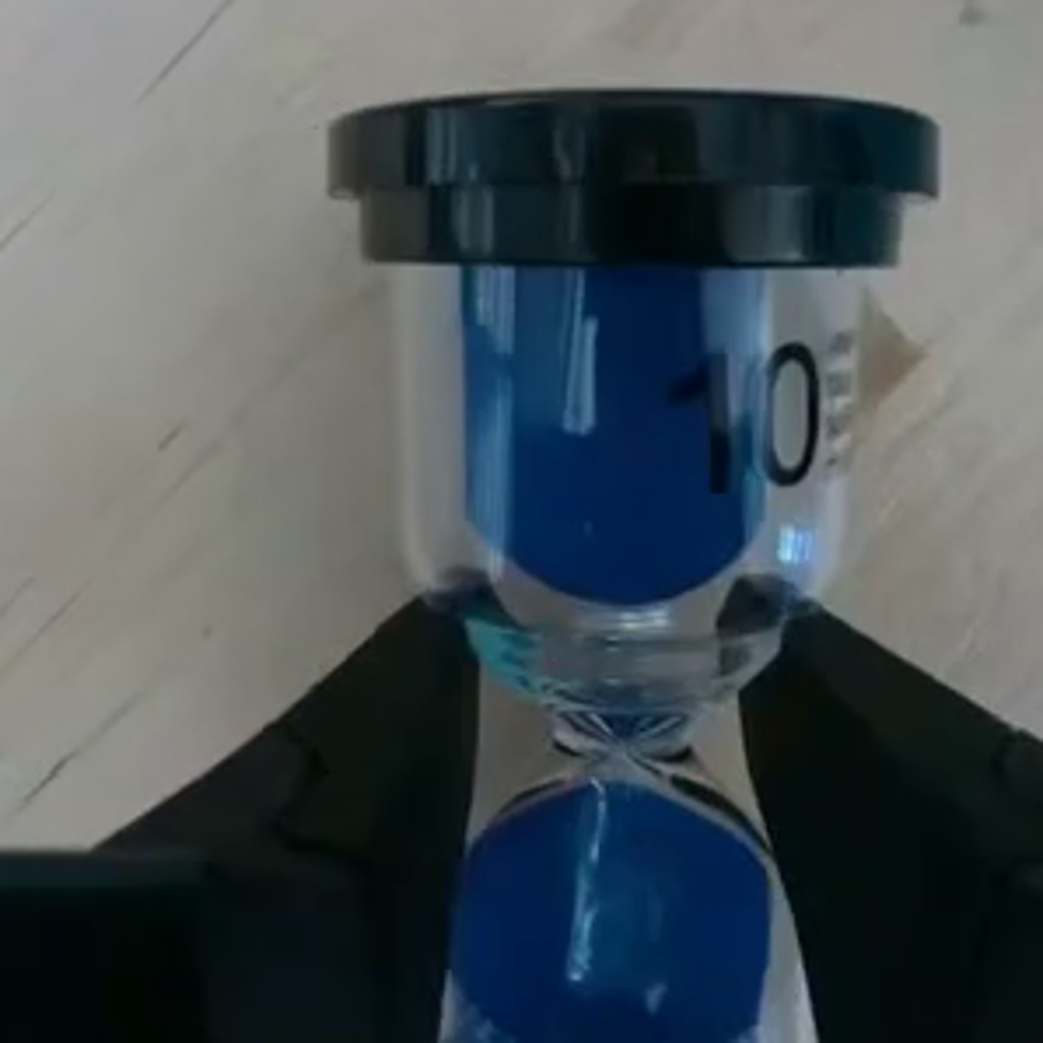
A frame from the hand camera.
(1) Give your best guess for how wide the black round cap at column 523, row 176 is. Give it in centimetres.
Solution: Maybe 1.1 cm.
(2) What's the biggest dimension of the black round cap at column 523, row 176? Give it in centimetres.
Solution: 4.6 cm.
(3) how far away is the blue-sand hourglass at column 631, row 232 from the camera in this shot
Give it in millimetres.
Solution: The camera is 77 mm from the blue-sand hourglass at column 631, row 232.
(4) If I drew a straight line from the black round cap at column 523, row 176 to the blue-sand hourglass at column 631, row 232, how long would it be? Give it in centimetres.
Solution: I'd say 0.8 cm.
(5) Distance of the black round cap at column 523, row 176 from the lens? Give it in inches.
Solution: It's about 3.0 in away.
